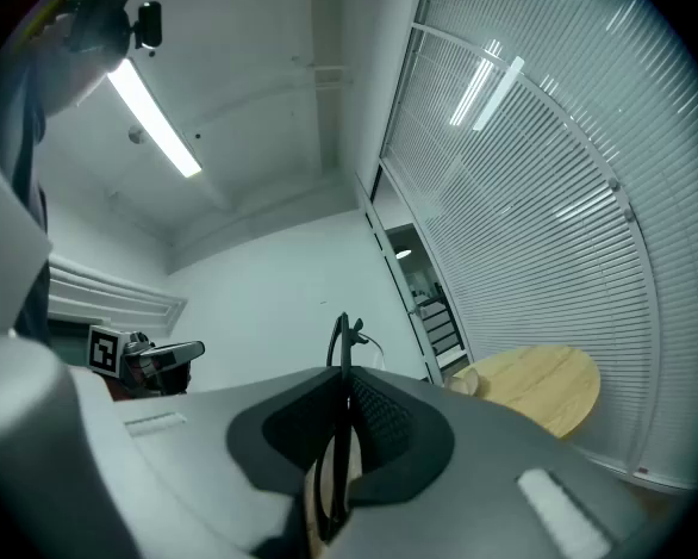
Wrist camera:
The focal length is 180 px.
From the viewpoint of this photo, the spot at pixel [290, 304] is 2.15m away.
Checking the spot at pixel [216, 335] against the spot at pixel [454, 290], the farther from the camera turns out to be the spot at pixel [216, 335].
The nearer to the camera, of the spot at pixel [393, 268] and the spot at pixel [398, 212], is the spot at pixel [393, 268].
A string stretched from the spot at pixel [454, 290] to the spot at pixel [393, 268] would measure 0.88m.
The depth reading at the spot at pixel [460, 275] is 1.21m.
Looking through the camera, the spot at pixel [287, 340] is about 2.07m away.
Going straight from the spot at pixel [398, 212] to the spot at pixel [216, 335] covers 3.12m.
